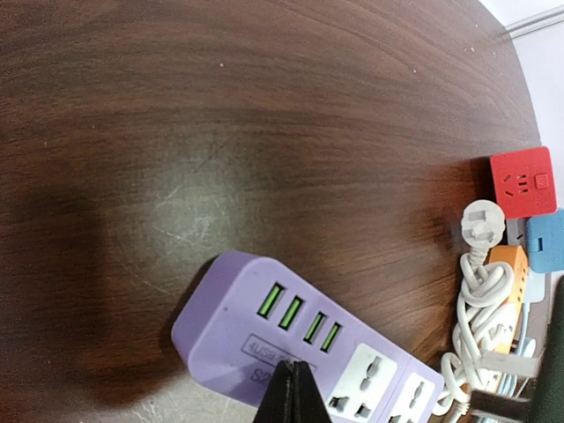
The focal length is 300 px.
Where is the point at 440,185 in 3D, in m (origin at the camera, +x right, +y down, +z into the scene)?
(0.113, -0.026, 0.203)

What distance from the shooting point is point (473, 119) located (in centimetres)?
25.0

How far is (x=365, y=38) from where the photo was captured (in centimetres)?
17.2

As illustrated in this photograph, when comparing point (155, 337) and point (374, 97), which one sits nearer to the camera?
point (155, 337)

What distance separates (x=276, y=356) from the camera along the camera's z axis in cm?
9.4

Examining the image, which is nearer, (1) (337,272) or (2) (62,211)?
(2) (62,211)

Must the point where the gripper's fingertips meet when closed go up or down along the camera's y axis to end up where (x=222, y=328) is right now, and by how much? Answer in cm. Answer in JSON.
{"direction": "up", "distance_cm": 2.0}

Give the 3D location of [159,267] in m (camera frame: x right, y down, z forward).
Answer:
(-0.050, 0.018, 0.105)

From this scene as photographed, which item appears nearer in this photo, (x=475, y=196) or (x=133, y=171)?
(x=133, y=171)

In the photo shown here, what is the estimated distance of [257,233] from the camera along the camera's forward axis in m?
0.127

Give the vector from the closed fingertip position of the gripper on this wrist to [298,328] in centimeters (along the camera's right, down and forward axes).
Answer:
(0.2, -1.5, 0.6)

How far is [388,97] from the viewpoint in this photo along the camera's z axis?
0.178m

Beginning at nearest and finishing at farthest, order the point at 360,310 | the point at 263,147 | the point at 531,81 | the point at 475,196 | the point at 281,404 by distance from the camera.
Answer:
the point at 281,404
the point at 263,147
the point at 360,310
the point at 475,196
the point at 531,81

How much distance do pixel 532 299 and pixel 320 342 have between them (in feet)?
1.009

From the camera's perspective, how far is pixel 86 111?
0.301 ft

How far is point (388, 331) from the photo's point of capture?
0.547 feet

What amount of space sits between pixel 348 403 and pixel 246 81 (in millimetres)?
152

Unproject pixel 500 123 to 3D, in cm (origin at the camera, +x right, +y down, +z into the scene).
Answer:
(26.7, -12.2, 29.7)

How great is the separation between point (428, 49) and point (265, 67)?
17.8 centimetres

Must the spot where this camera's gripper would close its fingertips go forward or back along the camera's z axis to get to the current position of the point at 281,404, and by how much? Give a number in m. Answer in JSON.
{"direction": "back", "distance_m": 0.027}

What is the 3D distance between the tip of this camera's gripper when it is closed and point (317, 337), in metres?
0.017

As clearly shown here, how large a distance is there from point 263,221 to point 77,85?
99 millimetres

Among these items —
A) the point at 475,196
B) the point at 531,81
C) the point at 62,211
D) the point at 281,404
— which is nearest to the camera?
the point at 281,404

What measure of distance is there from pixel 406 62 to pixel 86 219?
0.753ft

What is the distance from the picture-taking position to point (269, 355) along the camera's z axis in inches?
3.66

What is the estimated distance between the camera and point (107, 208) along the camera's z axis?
9.6 centimetres

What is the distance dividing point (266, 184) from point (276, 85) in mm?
50
